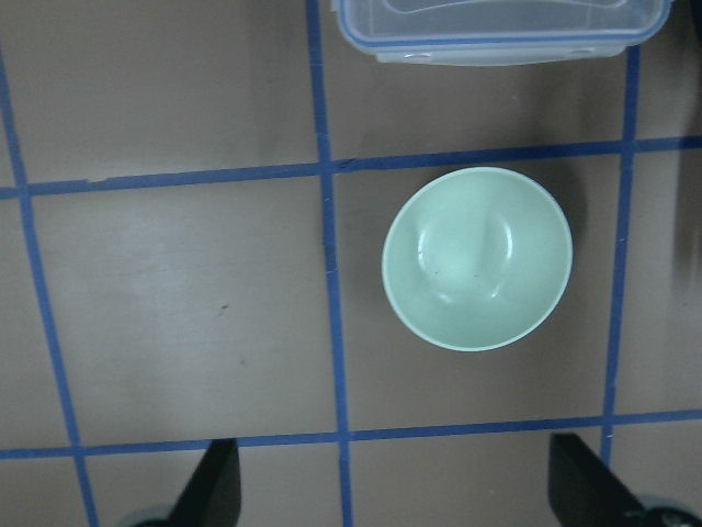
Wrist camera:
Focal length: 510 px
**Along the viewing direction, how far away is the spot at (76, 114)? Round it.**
0.40 meters

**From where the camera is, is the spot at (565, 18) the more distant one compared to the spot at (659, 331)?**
no

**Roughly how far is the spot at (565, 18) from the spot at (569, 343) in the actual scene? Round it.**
0.26 meters

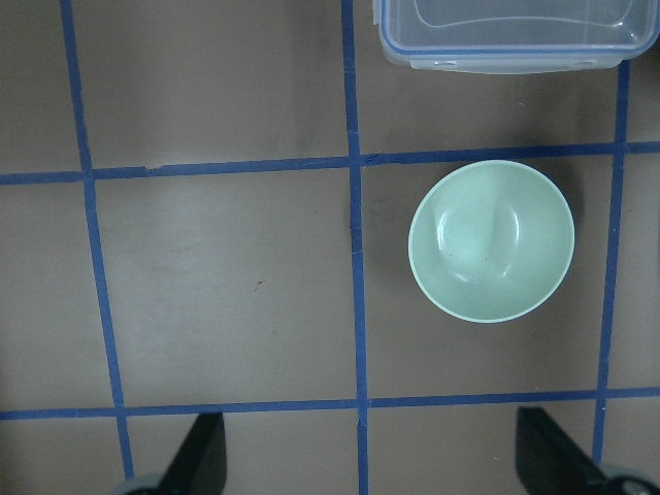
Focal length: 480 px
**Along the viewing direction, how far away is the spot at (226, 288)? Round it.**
0.46 meters

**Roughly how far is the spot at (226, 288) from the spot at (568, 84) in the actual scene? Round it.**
0.36 meters

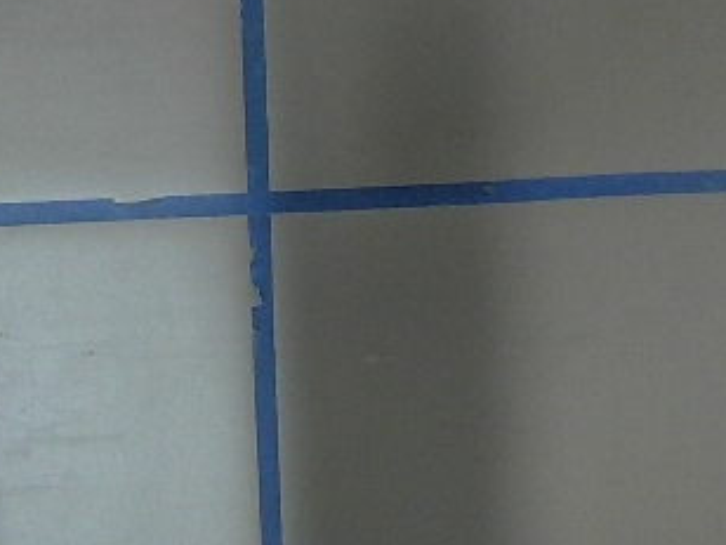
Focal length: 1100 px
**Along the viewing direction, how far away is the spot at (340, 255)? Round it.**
0.50 meters

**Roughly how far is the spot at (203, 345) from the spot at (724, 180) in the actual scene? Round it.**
0.25 meters

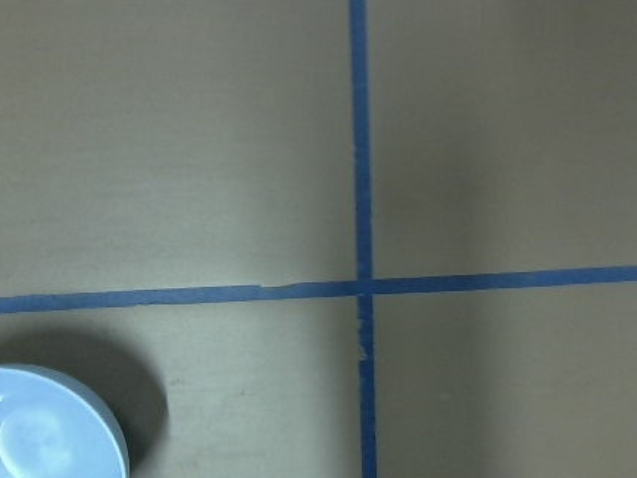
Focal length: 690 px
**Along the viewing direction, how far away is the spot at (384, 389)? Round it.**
0.48 meters

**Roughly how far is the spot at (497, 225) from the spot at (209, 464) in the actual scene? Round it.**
0.27 meters

